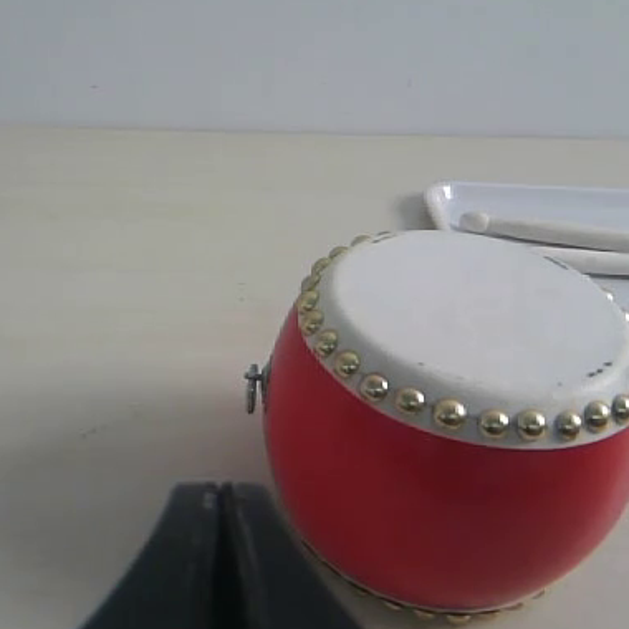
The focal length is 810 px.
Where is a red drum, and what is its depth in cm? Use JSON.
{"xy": [456, 383], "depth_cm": 24.7}
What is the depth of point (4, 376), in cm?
41.0
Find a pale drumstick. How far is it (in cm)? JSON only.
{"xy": [565, 234], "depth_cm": 56.1}
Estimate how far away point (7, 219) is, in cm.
54.4
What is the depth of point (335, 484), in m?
0.27
